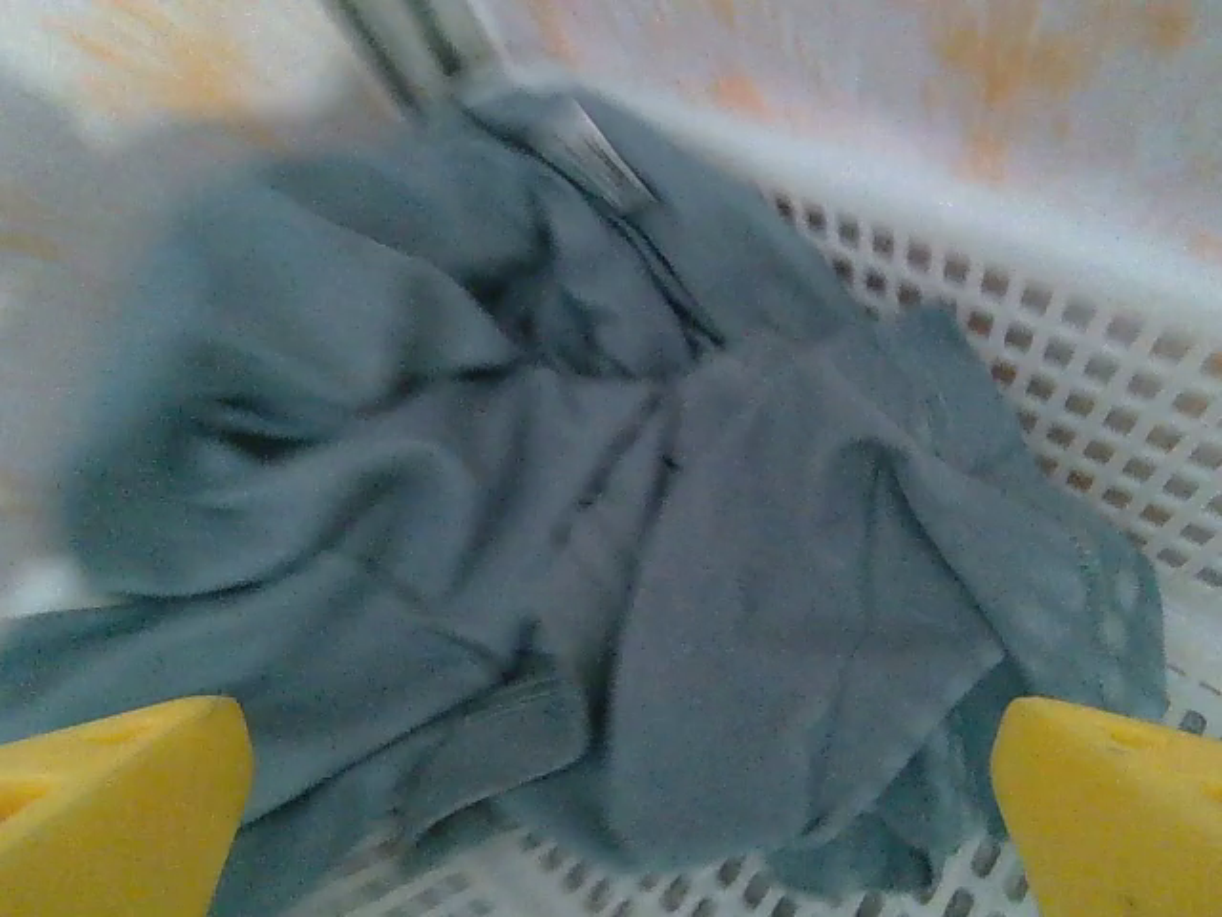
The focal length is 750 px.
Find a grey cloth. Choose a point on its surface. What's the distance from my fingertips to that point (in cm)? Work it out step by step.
Where the fingertips would meet: pixel (621, 733), depth ≈ 9.3 cm
Grey cloth: pixel (503, 463), depth ≈ 22.7 cm
Ahead = object depth − fingertip depth = 22.7 − 9.3 = 13.4 cm
Right of the fingertips ≈ -3.6 cm
Down from the fingertips ≈ -3.2 cm
Total distance = √(ahead² + right² + down²) = √(13.4² + (-3.6)² + (-3.2)²) = 14.2 cm
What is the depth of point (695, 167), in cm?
22.1
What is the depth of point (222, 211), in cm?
19.3
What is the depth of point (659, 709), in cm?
18.8
